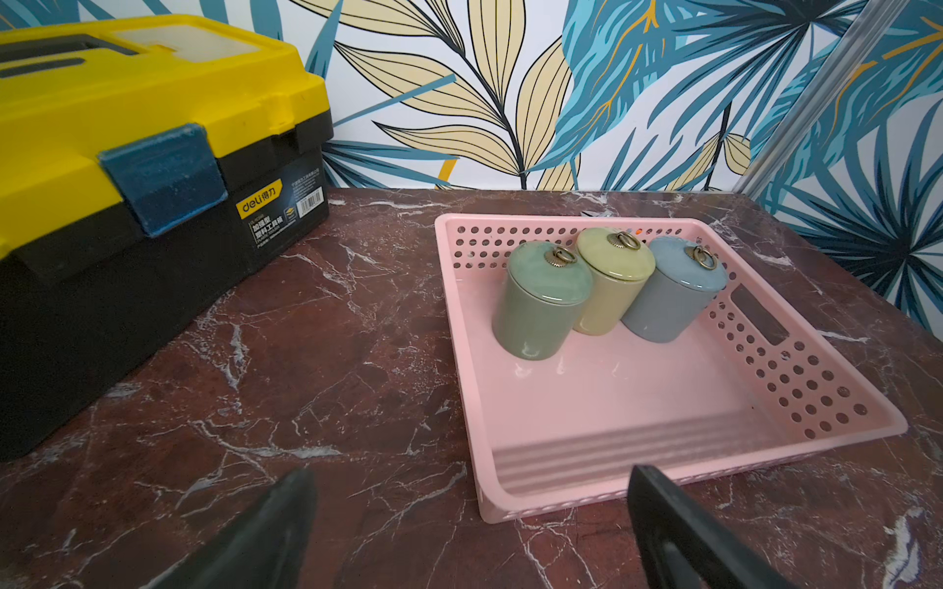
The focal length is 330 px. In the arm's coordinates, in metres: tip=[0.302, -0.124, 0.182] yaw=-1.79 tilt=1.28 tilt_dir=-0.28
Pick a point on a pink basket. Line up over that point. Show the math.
Pink basket: pixel (748, 395)
Spot straight below the gripper: (423, 580)
Offset right in the image ≈ 0.328 m
Offset up in the image ≈ 0.146 m
Image right, in the arm's axes = (cos(yaw), sin(yaw)) = (cos(-1.79), sin(-1.79)) = (-0.217, -0.976)
Image up, in the arm's axes = (-sin(yaw), cos(yaw)) = (0.976, -0.217)
Move = offset right · image right + offset up · image up = 0.328 · (-0.217, -0.976) + 0.146 · (0.976, -0.217) = (0.071, -0.352) m
Target = tip + move = (0.302, -0.124) + (0.071, -0.352) = (0.373, -0.476) m
Distance to move = √(0.071² + (-0.352)²) = 0.359 m
Already lined up (within 0.02 m)? 0.359 ≥ 0.02, so no
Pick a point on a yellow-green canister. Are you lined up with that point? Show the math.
Yellow-green canister: pixel (620, 258)
Spot straight below the gripper: (423, 580)
Offset right in the image ≈ 0.160 m
Offset up in the image ≈ 0.216 m
Image right, in the arm's axes = (cos(yaw), sin(yaw)) = (cos(-1.79), sin(-1.79)) = (-0.217, -0.976)
Image up, in the arm's axes = (-sin(yaw), cos(yaw)) = (0.976, -0.217)
Move = offset right · image right + offset up · image up = 0.160 · (-0.217, -0.976) + 0.216 · (0.976, -0.217) = (0.176, -0.203) m
Target = tip + move = (0.302, -0.124) + (0.176, -0.203) = (0.478, -0.327) m
Distance to move = √(0.176² + (-0.203)²) = 0.269 m
Lined up (within 0.02 m)? 0.269 ≥ 0.02, so no
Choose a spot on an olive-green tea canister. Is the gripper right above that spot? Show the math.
Olive-green tea canister: pixel (548, 283)
Spot straight below the gripper: (423, 580)
Offset right in the image ≈ 0.083 m
Offset up in the image ≈ 0.176 m
Image right, in the arm's axes = (cos(yaw), sin(yaw)) = (cos(-1.79), sin(-1.79)) = (-0.217, -0.976)
Image up, in the arm's axes = (-sin(yaw), cos(yaw)) = (0.976, -0.217)
Move = offset right · image right + offset up · image up = 0.083 · (-0.217, -0.976) + 0.176 · (0.976, -0.217) = (0.154, -0.119) m
Target = tip + move = (0.302, -0.124) + (0.154, -0.119) = (0.456, -0.243) m
Distance to move = √(0.154² + (-0.119)²) = 0.195 m
Lined up (within 0.02 m)? 0.195 ≥ 0.02, so no
